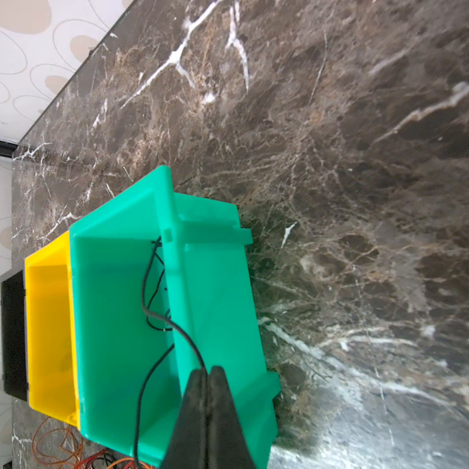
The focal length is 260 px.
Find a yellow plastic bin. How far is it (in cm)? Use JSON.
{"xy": [50, 331], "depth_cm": 27.7}
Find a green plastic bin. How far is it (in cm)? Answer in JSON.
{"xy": [206, 295], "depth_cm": 13.9}
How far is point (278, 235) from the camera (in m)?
0.176
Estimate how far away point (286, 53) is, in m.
0.175
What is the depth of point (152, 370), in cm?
21.9
